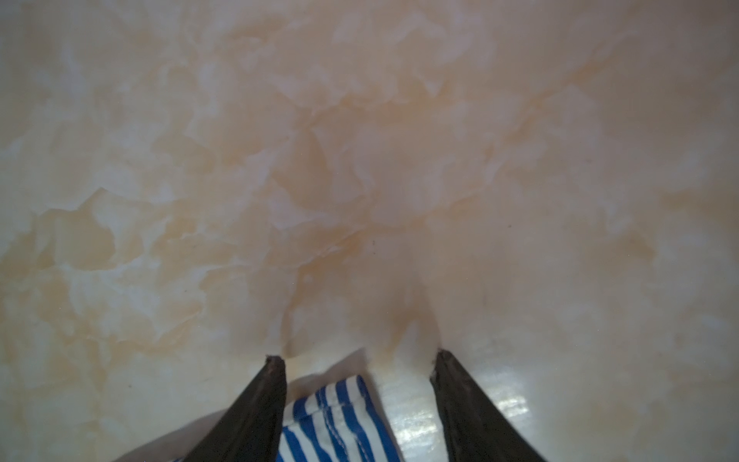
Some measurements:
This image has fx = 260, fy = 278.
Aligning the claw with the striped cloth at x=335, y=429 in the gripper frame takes 9 millimetres to the left and 26 millimetres down.
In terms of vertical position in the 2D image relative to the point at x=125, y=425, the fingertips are further up.
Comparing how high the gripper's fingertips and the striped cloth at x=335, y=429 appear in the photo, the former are higher.
